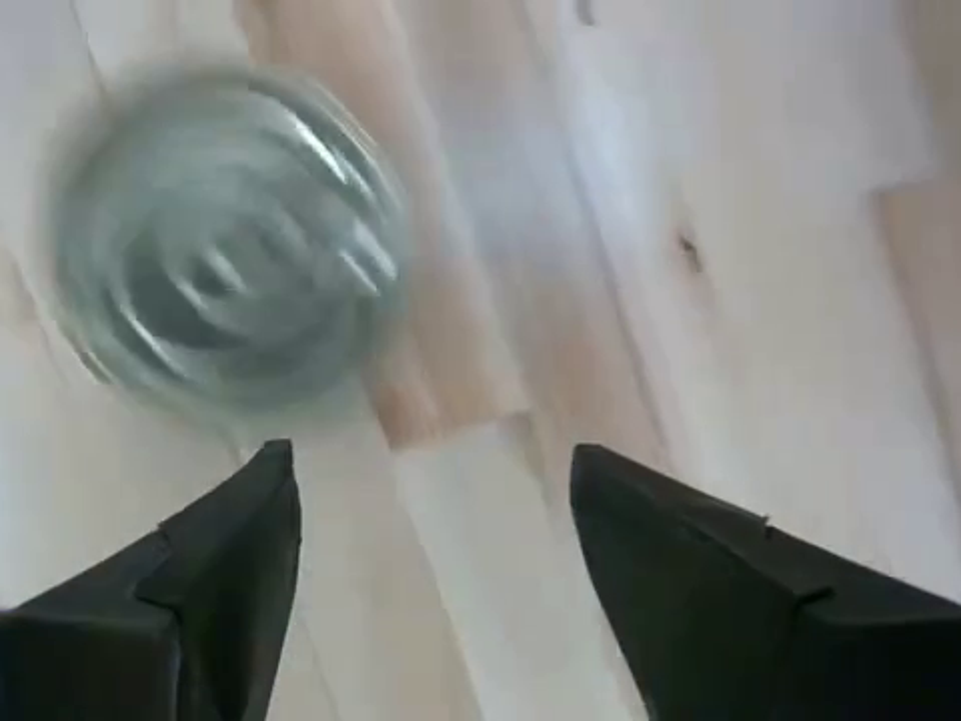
Lining up the fingers on the loose silver-topped can located at (x=233, y=241) means moving them 56 mm left and 23 mm up.
The gripper's remaining advance to be level with the loose silver-topped can located at (x=233, y=241) is 96 mm.
